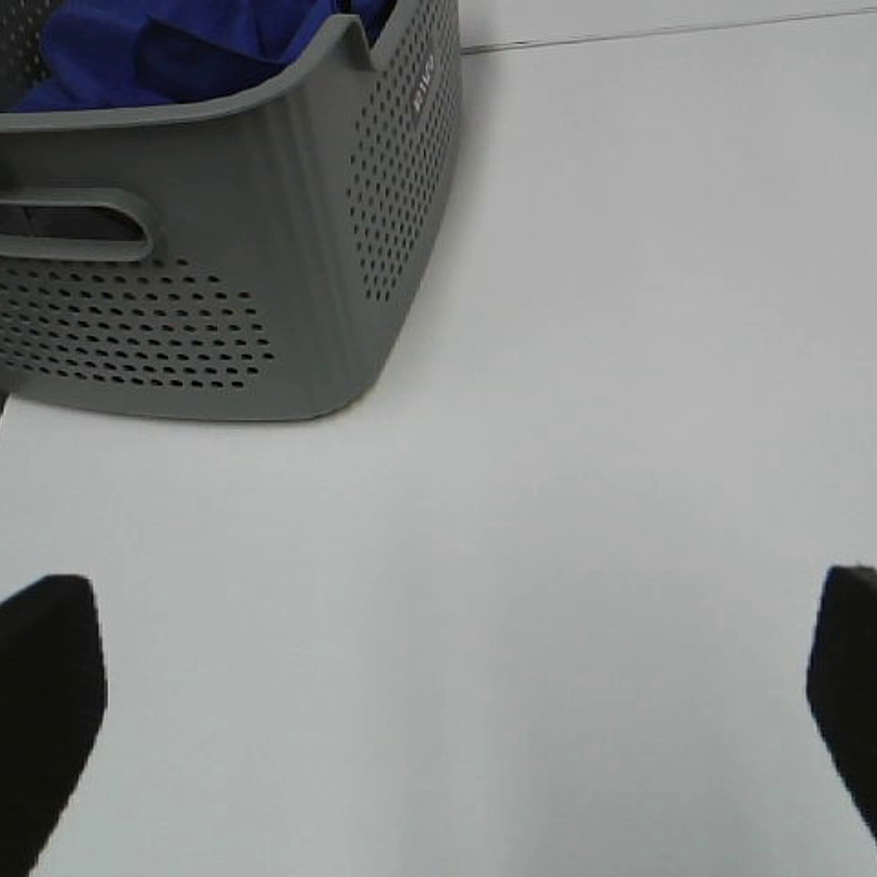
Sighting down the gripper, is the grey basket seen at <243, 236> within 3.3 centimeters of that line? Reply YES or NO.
NO.
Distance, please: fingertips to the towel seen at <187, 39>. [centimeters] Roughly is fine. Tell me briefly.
45 centimeters from the fingertips.
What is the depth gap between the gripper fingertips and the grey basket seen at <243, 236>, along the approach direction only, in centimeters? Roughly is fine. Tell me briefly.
26 centimeters forward.
